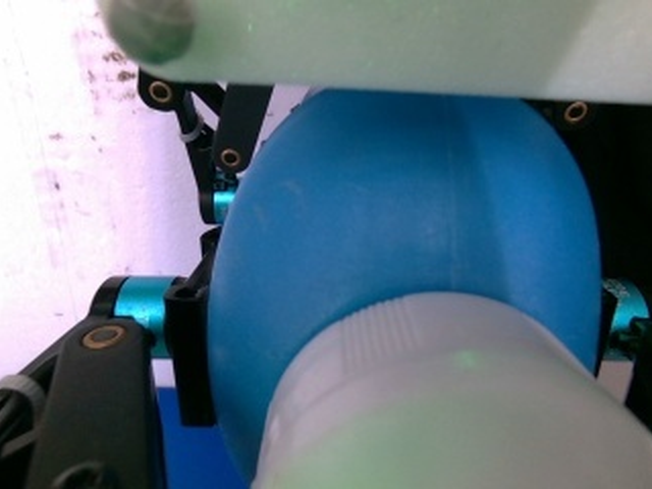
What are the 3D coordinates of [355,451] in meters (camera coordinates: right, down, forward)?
(0.003, 0.024, 0.050)

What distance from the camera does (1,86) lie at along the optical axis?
0.27m

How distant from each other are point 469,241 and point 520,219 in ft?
0.03

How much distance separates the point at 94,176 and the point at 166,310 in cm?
22.8

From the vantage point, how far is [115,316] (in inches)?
3.89

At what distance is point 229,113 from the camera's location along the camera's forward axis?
108 millimetres

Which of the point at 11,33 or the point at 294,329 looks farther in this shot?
the point at 11,33

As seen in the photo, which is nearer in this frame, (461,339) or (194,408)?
(461,339)

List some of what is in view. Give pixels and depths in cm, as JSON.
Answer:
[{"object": "bottle", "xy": [408, 204], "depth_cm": 7.4}]

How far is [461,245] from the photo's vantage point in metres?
0.07

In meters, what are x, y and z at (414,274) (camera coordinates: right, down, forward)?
(0.015, 0.005, 0.073)

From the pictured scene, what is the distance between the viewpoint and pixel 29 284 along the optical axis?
1.015ft

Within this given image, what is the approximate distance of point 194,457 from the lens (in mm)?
268

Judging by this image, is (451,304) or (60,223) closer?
(451,304)

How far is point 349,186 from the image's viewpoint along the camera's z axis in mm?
75

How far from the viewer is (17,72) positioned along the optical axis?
267 millimetres

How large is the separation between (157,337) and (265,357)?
0.04 metres

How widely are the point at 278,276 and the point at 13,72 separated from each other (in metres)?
0.28
